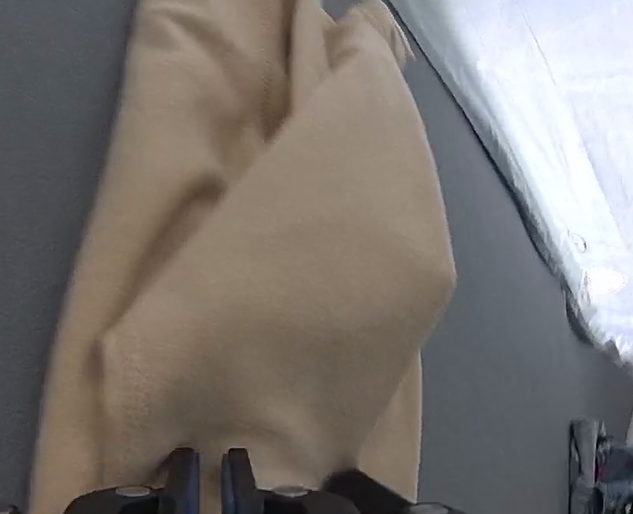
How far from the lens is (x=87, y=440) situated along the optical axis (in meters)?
0.130

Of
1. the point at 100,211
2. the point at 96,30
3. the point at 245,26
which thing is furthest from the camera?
the point at 245,26

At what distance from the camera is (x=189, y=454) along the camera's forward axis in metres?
0.132

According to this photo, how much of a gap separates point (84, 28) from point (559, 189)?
0.530 m

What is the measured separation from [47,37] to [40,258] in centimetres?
6.6

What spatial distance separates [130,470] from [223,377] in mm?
30

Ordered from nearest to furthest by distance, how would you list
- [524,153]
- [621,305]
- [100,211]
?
[100,211] < [524,153] < [621,305]

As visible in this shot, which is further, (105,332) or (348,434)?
(348,434)

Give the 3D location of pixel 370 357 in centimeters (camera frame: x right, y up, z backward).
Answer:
(1.5, -2.7, -17.2)

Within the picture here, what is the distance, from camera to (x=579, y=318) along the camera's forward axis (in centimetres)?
83.1

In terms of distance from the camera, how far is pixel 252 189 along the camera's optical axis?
165 mm

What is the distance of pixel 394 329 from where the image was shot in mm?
177

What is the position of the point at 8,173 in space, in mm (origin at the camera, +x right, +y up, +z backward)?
(-73, 21, -139)

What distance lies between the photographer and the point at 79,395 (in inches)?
5.20

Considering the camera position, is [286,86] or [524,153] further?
[524,153]

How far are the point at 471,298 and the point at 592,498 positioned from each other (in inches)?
15.99

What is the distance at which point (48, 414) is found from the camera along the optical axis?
0.127 meters

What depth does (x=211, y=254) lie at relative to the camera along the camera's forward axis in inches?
6.01

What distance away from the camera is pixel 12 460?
0.398 feet

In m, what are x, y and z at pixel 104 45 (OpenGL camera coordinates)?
(-0.062, 0.066, -0.179)

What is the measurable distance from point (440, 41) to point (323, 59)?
0.930ft

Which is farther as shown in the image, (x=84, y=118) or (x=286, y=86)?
(x=286, y=86)

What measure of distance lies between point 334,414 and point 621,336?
83.2 centimetres
